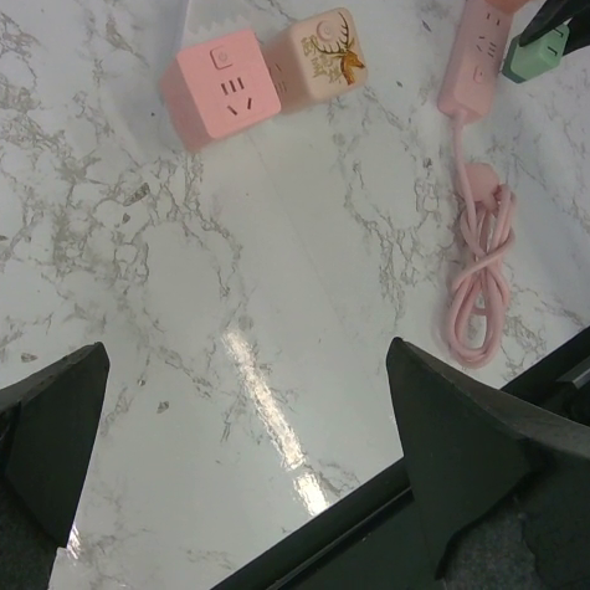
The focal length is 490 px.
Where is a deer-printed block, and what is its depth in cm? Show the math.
Pixel: (314, 59)
Endpoints: (302, 21), (330, 99)
Span in the image = √((330 − 302)² + (99 − 21)²) = 83 px
True span ≈ 5.5 cm
Depth = focal length × true span ÷ span in the image = 490 × 5.5 ÷ 83 = 32.5 cm
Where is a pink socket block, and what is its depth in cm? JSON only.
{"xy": [217, 92], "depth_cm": 31.9}
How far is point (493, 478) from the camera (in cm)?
8.4
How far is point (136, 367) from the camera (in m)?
0.371
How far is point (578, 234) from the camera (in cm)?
52.4
